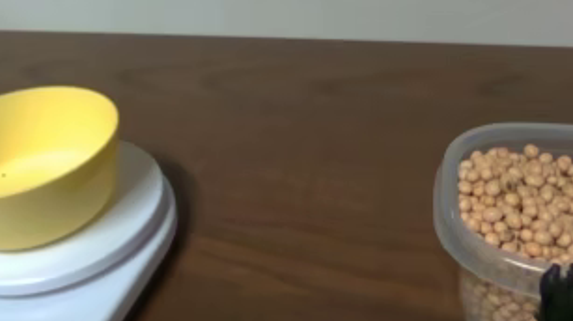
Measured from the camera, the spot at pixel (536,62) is twenty-one inches away.
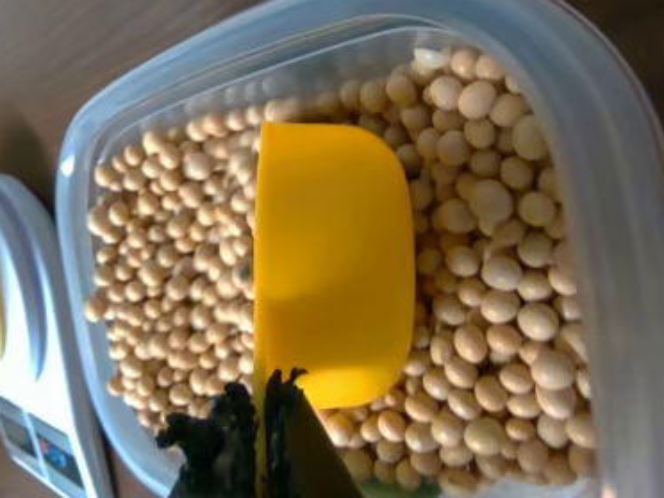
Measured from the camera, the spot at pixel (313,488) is three inches away.
